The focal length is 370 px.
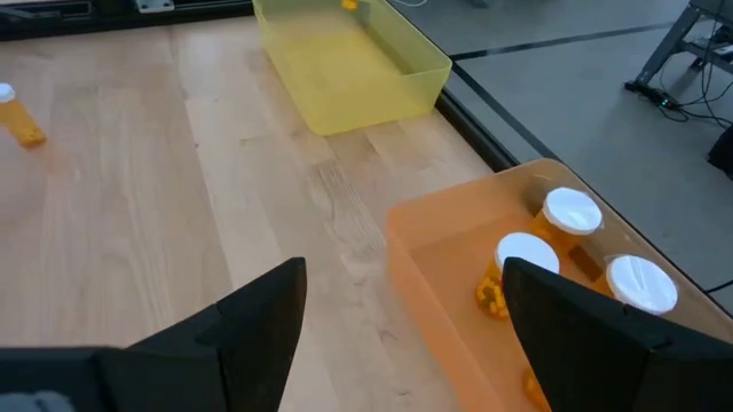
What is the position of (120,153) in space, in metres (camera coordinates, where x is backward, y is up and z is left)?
(-0.391, 0.057, 0.263)

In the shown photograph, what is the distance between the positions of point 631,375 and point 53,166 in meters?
0.483

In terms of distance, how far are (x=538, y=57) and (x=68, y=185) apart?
268.3cm

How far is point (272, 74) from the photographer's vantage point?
0.508m

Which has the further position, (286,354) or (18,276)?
(18,276)

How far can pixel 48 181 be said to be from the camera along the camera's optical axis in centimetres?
35.9

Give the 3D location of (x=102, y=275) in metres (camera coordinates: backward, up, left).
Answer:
(-0.304, -0.056, 0.219)

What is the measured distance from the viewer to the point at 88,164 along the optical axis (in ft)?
1.243

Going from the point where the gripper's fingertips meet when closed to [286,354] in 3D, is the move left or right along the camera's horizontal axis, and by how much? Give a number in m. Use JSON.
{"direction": "left", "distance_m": 0.030}

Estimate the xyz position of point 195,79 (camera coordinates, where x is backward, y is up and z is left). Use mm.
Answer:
(-487, 169, 228)

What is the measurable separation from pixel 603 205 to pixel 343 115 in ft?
0.892

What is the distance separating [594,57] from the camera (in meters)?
2.485

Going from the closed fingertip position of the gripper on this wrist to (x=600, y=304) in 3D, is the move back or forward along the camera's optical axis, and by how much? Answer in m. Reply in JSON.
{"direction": "back", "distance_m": 0.036}

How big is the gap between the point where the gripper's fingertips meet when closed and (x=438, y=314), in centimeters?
14.8

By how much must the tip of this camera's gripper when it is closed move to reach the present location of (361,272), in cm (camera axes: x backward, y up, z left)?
(-21.6, -3.9, 1.6)

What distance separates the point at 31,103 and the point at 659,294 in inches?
25.46

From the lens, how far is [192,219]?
347 millimetres

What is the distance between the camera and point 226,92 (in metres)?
0.475

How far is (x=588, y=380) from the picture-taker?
0.071 meters

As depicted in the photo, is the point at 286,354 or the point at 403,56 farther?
the point at 403,56

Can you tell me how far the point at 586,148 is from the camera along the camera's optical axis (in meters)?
1.845

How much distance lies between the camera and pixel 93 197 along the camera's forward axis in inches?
13.87

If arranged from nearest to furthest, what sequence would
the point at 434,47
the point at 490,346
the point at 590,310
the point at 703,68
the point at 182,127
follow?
the point at 590,310
the point at 490,346
the point at 182,127
the point at 434,47
the point at 703,68

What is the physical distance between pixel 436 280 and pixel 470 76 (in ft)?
6.978

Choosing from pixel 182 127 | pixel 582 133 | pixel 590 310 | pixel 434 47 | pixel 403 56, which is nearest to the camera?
pixel 590 310

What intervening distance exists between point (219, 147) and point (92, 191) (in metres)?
0.127

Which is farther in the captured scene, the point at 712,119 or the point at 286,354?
the point at 712,119
